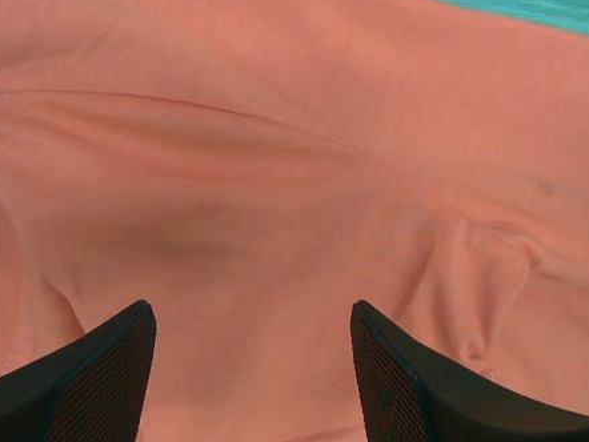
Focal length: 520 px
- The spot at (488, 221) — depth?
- It's roughly 231 millimetres from the lens.
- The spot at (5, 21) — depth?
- It's roughly 174 millimetres from the lens.
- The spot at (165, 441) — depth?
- It's roughly 221 millimetres from the lens.
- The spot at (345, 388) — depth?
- It's roughly 234 millimetres from the lens.
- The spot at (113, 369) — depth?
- It's roughly 106 millimetres from the lens.
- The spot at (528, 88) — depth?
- It's roughly 221 millimetres from the lens.
